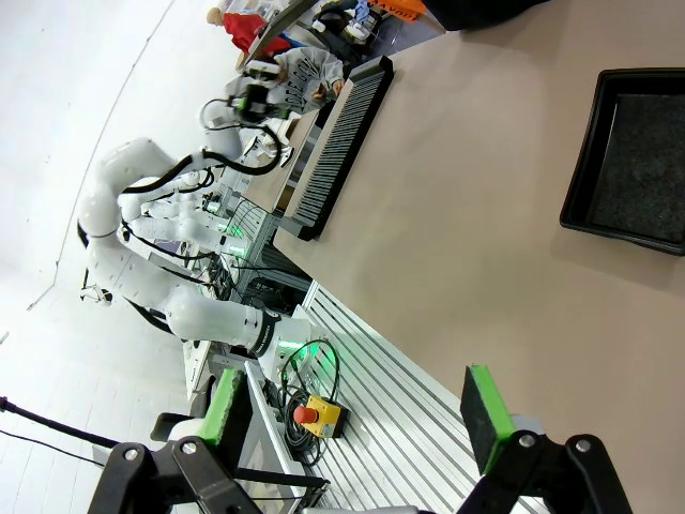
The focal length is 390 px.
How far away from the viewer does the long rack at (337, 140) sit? 36.6 inches
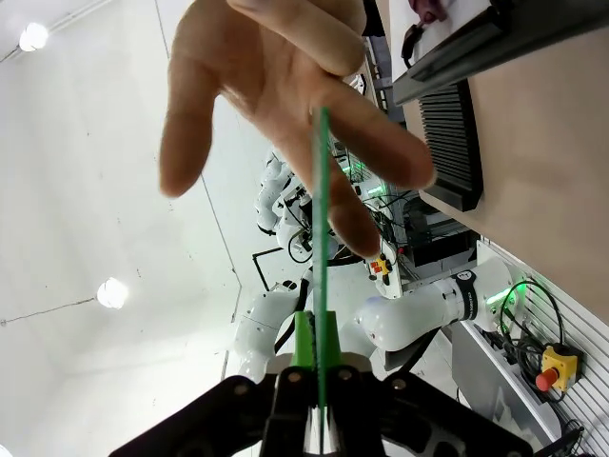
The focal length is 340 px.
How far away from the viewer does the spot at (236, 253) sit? 215.4 inches
